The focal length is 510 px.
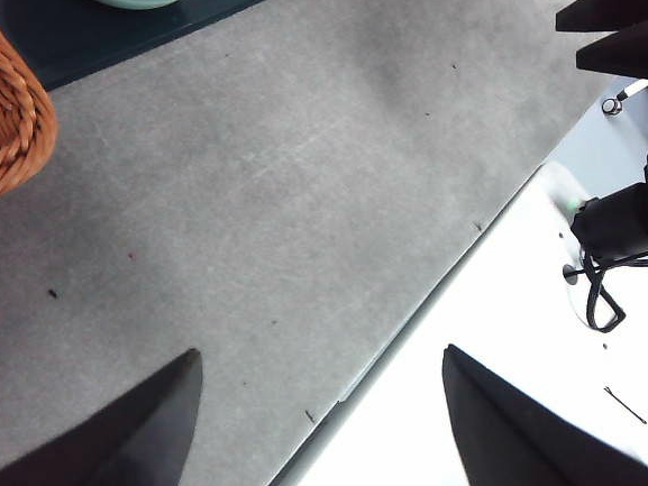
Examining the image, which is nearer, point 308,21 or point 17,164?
point 17,164

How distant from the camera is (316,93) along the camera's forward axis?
1.273ft

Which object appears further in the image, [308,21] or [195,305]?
[308,21]

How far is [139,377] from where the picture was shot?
270mm

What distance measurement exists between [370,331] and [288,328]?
6.1 cm

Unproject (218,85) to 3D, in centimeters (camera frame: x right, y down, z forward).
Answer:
(-7.2, -10.7, 34.7)

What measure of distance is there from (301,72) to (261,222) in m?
0.13

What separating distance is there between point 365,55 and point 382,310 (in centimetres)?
21.6

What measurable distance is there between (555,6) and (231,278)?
0.54 meters

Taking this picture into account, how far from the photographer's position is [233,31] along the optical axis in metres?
0.37

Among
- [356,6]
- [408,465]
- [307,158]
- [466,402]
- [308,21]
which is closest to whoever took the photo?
[466,402]

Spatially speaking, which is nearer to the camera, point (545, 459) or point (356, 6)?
point (545, 459)

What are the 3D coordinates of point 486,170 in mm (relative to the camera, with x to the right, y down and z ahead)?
(146, -66, 459)

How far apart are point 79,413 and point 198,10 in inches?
10.50

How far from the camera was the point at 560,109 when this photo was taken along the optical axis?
21.63 inches

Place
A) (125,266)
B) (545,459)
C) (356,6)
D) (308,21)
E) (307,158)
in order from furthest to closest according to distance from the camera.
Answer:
1. (356,6)
2. (308,21)
3. (307,158)
4. (125,266)
5. (545,459)

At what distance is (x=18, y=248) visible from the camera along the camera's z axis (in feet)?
0.85

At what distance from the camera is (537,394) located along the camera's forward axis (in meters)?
0.41

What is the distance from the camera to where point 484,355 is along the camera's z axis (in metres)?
0.39

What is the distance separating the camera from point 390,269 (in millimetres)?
372

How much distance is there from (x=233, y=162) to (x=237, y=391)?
0.14 m

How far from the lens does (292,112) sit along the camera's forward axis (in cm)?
37.1

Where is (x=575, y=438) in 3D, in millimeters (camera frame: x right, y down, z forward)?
(39, 30, 80)
